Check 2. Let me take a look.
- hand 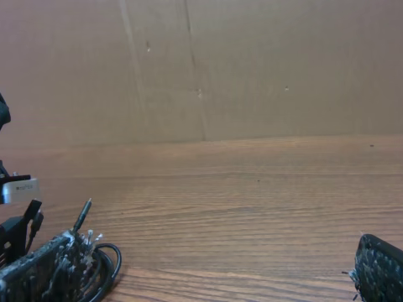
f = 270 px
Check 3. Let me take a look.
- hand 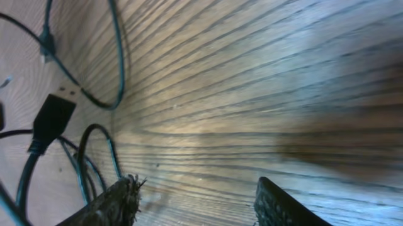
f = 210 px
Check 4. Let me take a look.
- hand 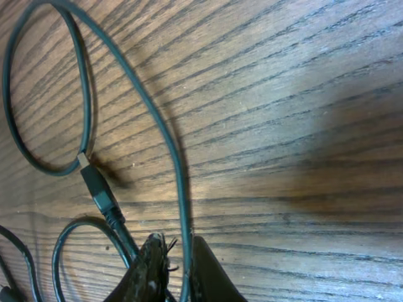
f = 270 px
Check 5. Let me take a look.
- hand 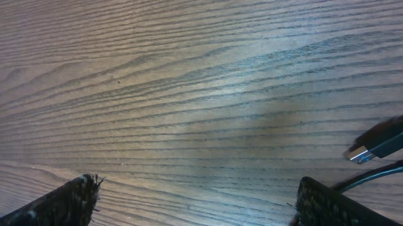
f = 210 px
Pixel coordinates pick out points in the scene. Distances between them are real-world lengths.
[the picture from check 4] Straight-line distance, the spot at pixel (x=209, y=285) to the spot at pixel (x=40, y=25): 17.7 centimeters.
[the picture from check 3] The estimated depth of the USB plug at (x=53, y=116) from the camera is 11.8 centimeters.
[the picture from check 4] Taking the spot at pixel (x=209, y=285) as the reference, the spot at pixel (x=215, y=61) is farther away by 5.2 centimeters.
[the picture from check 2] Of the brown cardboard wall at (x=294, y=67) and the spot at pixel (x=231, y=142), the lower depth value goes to the brown cardboard wall at (x=294, y=67).
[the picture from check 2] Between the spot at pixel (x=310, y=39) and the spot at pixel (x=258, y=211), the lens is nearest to the spot at pixel (x=258, y=211).
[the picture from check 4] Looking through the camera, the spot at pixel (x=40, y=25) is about 16.0 centimeters away.
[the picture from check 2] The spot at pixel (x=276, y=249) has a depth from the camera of 32.4 centimeters.
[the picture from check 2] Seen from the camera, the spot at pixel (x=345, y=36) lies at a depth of 50.4 centimeters.
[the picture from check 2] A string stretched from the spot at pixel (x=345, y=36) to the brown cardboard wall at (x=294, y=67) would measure 10.9 centimeters.
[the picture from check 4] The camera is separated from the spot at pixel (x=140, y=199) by 14.5 centimeters.
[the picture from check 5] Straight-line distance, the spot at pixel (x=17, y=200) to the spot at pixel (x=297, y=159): 34.1 centimeters.
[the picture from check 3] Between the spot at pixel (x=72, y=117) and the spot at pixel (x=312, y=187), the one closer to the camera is the spot at pixel (x=312, y=187).
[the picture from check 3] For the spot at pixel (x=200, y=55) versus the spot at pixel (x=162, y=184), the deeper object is the spot at pixel (x=162, y=184).
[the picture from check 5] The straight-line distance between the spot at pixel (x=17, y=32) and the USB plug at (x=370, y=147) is 36.7 centimeters.
